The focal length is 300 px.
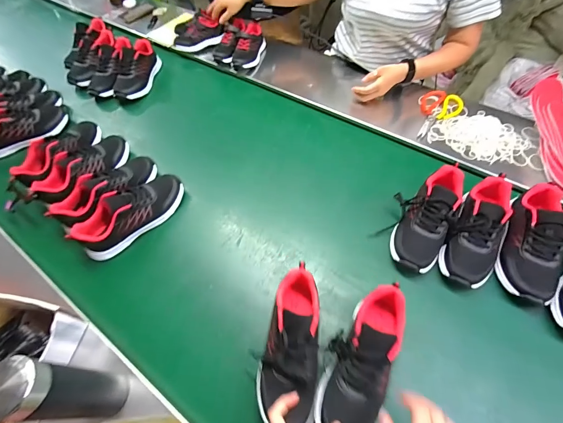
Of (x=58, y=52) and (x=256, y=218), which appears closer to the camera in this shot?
(x=256, y=218)

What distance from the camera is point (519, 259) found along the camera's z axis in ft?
1.855

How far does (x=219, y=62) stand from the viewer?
100.7cm

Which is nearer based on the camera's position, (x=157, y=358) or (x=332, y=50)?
(x=157, y=358)

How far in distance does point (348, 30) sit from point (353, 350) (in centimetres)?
88.9

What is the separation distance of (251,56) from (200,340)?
2.828 feet

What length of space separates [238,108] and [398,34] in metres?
0.502

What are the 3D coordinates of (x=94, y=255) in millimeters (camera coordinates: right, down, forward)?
(-417, 97, 665)

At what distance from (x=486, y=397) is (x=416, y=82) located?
34.03 inches

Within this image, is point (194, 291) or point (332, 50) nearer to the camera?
point (194, 291)

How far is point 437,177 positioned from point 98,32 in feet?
4.054

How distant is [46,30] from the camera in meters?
1.411

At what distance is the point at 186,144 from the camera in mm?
883

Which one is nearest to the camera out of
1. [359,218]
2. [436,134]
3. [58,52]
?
[359,218]

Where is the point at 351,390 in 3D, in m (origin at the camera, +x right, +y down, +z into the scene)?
(0.103, 0.263, 0.439)

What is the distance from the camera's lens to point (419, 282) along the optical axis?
0.591m

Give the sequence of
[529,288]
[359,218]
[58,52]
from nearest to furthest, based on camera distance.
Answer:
[529,288] < [359,218] < [58,52]

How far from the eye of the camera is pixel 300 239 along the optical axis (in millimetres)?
687

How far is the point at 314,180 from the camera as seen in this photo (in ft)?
2.576

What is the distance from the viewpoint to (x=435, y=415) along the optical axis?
35.8cm

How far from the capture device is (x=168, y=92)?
1.023 meters

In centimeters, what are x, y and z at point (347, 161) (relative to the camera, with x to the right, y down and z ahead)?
(17.6, -13.4, 79.9)

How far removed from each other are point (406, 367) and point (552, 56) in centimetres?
201.0
